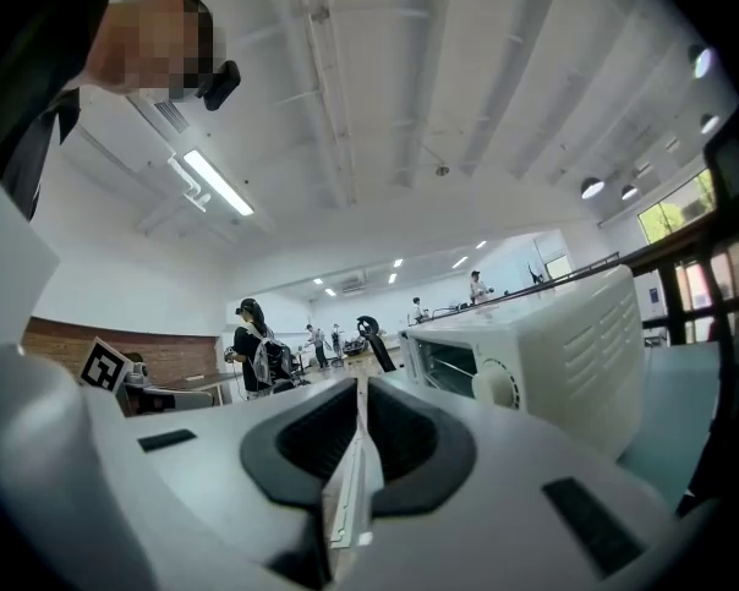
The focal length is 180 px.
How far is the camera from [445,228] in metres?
3.157

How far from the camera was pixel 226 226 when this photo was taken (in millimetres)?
2641

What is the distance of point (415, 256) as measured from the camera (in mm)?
3158

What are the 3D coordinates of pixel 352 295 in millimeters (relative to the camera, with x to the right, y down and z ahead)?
(-497, 1, 5494)

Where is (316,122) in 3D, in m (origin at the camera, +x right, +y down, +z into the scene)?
(-0.601, -1.995, 1.579)

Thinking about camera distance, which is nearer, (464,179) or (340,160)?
(340,160)

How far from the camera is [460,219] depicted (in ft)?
10.408

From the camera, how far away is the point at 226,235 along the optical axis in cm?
276.9

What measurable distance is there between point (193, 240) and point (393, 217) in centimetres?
365.4

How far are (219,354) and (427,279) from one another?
212.54 inches

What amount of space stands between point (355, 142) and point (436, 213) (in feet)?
6.257

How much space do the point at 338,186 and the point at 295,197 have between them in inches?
30.04

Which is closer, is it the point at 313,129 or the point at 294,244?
the point at 313,129

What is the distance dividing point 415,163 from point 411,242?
54.44 inches

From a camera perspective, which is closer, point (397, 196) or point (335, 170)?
point (335, 170)

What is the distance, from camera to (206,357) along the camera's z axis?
245.8cm

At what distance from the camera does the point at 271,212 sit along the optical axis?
2.858 m

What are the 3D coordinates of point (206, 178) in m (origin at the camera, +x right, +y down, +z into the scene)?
(-1.695, -1.209, 1.293)

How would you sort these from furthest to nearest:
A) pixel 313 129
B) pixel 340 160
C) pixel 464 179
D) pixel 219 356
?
pixel 464 179 → pixel 219 356 → pixel 340 160 → pixel 313 129

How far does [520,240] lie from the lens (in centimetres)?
456.1

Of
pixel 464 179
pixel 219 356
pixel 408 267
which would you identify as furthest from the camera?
pixel 408 267

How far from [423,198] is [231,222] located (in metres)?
3.358

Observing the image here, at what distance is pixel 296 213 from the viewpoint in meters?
3.137
